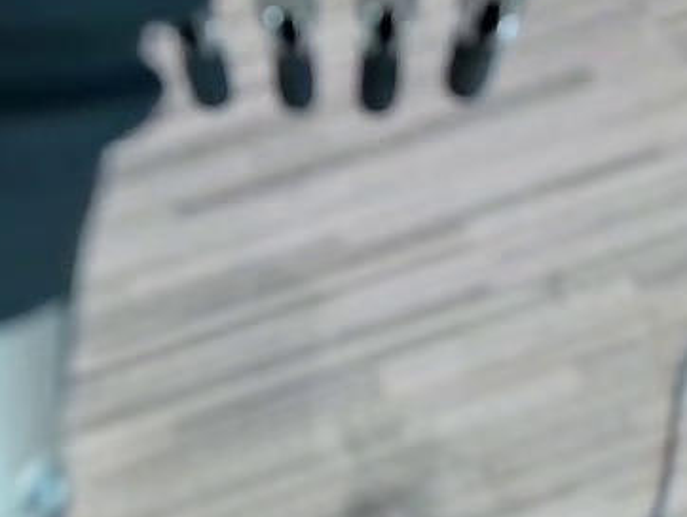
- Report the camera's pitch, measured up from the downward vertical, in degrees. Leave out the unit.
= 15
